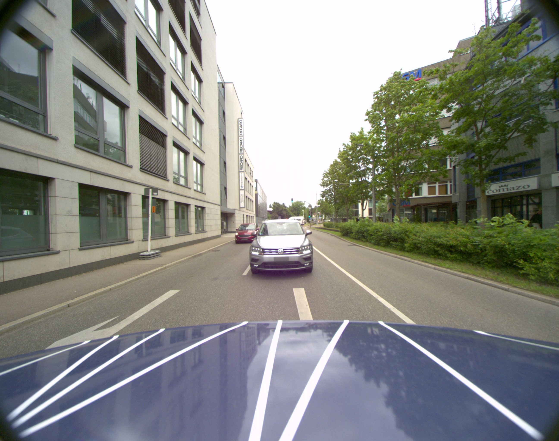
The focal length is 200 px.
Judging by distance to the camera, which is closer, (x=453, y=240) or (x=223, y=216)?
(x=453, y=240)

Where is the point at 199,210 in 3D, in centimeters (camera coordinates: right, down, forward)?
(-646, -101, 1571)

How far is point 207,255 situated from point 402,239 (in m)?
9.65

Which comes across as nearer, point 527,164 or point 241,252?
point 241,252

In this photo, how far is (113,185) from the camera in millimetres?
7240

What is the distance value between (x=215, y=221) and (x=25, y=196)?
11556 mm

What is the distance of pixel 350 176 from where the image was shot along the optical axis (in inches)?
1052

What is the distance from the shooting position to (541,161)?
1151 centimetres

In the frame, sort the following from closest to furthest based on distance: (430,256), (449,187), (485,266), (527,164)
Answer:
(485,266) → (430,256) → (527,164) → (449,187)

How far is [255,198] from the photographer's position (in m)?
48.3

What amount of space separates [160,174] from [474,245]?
43.4 ft

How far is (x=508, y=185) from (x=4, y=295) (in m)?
23.3

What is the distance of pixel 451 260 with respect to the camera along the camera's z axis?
21.0 feet

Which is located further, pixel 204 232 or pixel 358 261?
pixel 204 232

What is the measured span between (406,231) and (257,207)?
47.9 meters

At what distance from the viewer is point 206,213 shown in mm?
16126

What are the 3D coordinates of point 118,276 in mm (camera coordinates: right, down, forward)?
(-5223, 1722, 6326)

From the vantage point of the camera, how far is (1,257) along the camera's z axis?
174 inches

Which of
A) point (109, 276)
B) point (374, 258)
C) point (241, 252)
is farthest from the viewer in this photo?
point (241, 252)

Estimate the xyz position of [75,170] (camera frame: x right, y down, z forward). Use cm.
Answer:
(-614, -158, 589)

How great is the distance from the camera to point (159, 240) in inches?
386

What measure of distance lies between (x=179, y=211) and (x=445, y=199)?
30.1 m

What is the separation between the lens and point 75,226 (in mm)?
5852
